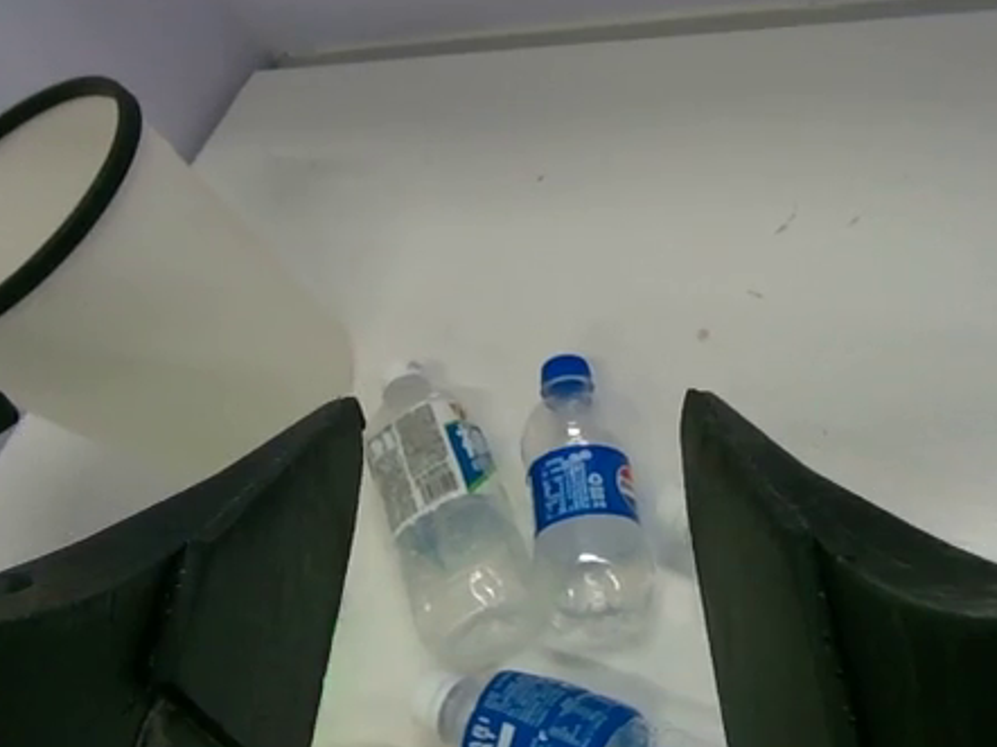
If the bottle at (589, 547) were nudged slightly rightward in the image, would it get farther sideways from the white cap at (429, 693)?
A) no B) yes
B
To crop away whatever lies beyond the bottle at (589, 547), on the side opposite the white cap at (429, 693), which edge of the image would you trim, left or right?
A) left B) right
B
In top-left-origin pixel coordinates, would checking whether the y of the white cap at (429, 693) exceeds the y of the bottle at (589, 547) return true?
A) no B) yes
B
